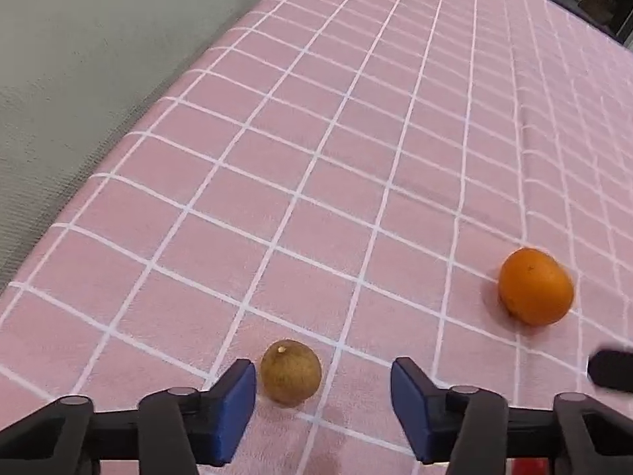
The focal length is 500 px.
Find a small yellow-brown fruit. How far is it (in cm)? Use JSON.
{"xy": [289, 367], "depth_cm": 19.0}
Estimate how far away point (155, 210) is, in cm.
23.8
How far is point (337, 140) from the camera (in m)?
0.31
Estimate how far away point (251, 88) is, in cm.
32.0
